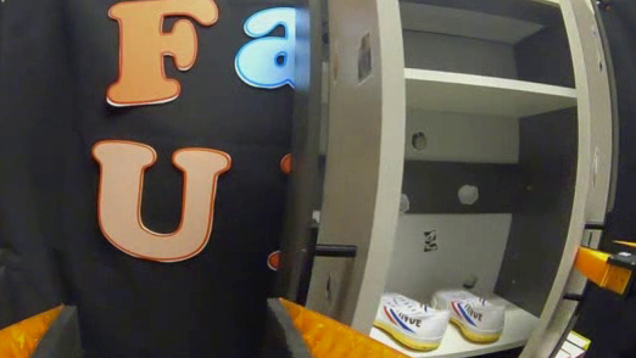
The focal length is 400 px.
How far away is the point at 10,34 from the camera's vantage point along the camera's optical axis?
0.817m

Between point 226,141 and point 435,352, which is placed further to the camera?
point 226,141

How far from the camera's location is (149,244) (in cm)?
97.4

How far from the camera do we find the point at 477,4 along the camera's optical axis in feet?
2.088

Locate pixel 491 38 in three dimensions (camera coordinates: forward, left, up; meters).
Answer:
(0.838, -0.456, 0.348)

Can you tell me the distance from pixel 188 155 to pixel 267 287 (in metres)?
0.467

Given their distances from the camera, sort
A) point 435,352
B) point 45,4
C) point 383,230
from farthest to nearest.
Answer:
point 45,4, point 435,352, point 383,230

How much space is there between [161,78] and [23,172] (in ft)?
1.674

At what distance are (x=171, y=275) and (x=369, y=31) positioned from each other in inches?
36.73

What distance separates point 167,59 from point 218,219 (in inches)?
20.22

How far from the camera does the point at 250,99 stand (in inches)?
38.62

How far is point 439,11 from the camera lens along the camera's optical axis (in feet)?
2.271

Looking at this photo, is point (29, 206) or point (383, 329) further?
point (29, 206)

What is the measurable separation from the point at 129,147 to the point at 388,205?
871 millimetres

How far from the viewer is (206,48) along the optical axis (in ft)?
3.118

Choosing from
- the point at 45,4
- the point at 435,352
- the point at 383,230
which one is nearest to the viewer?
the point at 383,230

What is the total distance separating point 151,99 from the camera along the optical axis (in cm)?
94.5

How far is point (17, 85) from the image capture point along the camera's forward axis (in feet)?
2.742

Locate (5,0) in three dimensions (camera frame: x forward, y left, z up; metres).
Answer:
(0.794, 0.926, 0.634)

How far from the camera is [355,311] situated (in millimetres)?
263

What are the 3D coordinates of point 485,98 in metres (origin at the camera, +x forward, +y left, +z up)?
(0.681, -0.329, 0.152)

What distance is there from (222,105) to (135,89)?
247 mm

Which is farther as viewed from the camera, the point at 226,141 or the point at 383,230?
the point at 226,141
